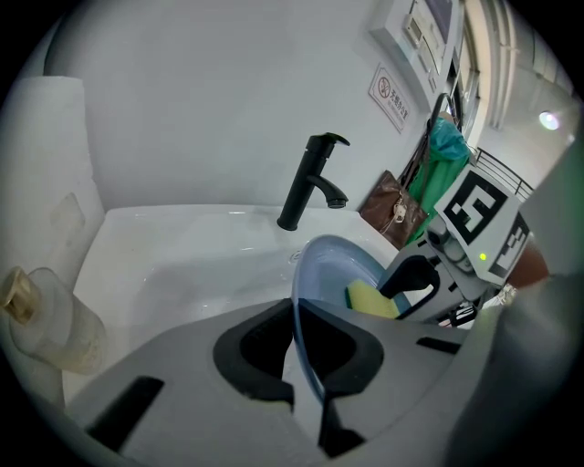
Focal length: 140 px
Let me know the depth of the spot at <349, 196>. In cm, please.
47.0 cm
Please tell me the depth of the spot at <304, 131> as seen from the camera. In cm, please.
26.3 cm
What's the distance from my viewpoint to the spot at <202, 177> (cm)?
22.8 cm
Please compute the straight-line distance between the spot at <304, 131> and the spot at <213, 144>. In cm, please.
19.0 cm
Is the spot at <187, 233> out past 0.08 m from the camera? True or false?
True
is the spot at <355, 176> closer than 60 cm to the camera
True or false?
True
